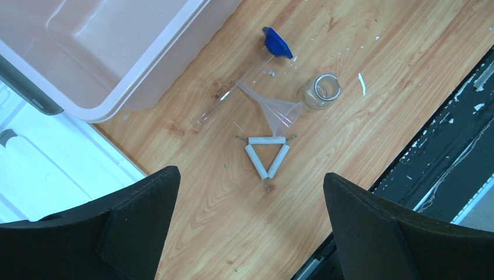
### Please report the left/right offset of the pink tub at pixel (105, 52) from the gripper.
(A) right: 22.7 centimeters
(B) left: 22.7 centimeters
(B)

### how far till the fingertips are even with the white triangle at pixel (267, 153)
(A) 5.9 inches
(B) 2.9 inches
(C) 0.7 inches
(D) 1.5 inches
(A)

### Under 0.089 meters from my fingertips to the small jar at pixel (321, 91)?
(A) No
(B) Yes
(A)

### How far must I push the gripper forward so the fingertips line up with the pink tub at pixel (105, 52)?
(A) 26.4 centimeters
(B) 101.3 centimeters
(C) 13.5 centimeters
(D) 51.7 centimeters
(A)

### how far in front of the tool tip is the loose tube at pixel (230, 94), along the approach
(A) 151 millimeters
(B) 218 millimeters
(B)

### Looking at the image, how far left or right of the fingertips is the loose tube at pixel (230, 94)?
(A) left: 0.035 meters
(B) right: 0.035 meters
(A)

